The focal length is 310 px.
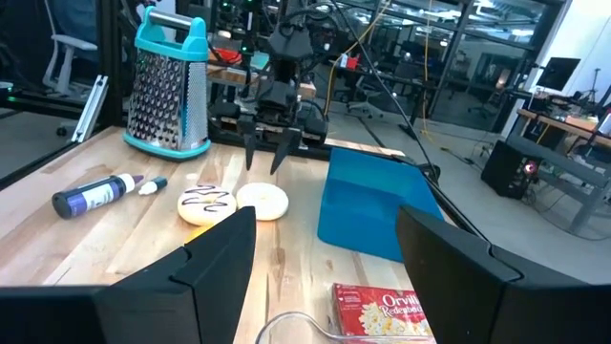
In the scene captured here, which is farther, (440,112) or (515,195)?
(440,112)

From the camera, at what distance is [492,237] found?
7.564 ft

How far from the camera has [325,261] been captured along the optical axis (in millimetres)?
421

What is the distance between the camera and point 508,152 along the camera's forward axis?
312.3 cm

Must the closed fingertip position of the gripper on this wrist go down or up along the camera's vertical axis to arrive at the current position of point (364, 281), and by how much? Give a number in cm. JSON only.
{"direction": "down", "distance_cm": 12.7}

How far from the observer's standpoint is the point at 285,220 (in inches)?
19.36

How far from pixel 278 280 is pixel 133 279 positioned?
1.086 feet

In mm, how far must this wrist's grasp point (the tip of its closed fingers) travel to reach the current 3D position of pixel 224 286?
47

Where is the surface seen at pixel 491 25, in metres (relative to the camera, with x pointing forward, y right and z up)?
(4.542, 2.775, 2.129)

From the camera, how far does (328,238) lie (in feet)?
1.490

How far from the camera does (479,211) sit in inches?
105.71

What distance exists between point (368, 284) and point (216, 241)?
14.23 inches

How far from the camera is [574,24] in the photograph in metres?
3.924

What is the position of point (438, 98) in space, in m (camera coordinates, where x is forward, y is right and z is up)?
(4.866, 2.125, 1.109)

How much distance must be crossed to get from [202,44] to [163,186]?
0.835 ft

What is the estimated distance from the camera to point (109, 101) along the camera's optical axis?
0.652 m

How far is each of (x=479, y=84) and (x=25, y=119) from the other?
564.3 centimetres

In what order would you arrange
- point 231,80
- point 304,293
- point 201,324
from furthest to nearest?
1. point 231,80
2. point 304,293
3. point 201,324

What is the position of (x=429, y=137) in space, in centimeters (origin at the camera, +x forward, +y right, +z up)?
(469.1, 190.0, 48.9)

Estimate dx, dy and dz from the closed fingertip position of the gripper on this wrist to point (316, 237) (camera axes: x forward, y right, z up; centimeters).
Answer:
(35.8, 0.9, -8.4)

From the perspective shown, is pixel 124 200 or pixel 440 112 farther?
pixel 440 112

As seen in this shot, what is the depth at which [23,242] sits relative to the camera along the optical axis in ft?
1.119

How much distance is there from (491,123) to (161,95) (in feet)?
18.385

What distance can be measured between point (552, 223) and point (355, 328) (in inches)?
130.33

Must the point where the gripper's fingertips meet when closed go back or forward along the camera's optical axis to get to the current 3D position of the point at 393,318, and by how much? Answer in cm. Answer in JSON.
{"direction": "forward", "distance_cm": 21.9}

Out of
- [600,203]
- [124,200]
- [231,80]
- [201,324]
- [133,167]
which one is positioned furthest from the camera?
[600,203]

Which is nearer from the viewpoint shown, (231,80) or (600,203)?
(231,80)
